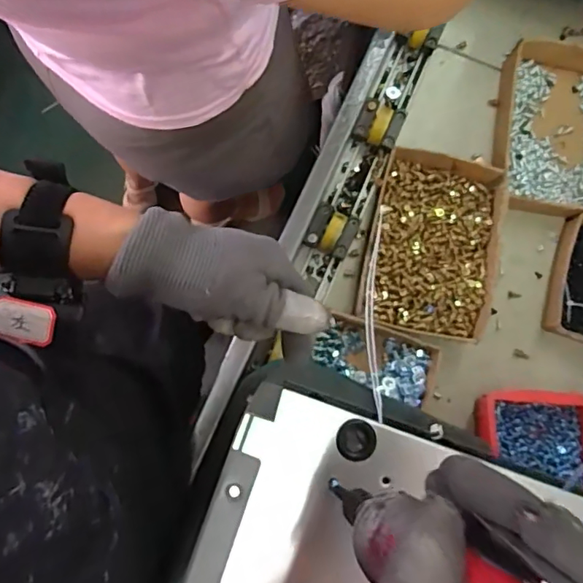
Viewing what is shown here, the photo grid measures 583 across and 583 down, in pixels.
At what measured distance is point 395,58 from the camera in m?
0.654

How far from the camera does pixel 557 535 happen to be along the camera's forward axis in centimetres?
17.1

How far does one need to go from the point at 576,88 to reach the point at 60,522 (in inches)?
29.53

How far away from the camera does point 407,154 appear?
2.060 ft

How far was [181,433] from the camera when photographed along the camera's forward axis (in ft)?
1.363

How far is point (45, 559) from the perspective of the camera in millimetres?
228

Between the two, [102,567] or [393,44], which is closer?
[102,567]

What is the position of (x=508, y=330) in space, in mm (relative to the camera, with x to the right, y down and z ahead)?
(272, 46, 645)

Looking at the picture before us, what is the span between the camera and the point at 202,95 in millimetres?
459

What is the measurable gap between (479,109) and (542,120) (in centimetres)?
8.3

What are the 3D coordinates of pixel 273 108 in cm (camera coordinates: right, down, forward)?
(-2.0, -20.4, 55.4)

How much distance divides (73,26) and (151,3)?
5.3 centimetres

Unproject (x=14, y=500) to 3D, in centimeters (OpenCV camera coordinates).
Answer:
(-10.6, 7.9, 21.0)

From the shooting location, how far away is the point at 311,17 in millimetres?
944

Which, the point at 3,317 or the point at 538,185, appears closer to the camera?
the point at 3,317

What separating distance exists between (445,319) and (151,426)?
0.363 m

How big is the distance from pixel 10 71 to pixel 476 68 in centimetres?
139.5

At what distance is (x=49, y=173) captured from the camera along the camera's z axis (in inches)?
11.82

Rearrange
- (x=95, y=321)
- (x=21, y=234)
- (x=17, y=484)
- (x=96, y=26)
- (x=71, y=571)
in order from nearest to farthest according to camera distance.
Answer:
(x=17, y=484), (x=71, y=571), (x=21, y=234), (x=96, y=26), (x=95, y=321)

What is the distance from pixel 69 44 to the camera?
13.88 inches

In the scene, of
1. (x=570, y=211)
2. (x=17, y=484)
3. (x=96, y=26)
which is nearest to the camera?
(x=17, y=484)

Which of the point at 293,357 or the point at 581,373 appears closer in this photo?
the point at 293,357

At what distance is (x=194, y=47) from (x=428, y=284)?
37.5cm
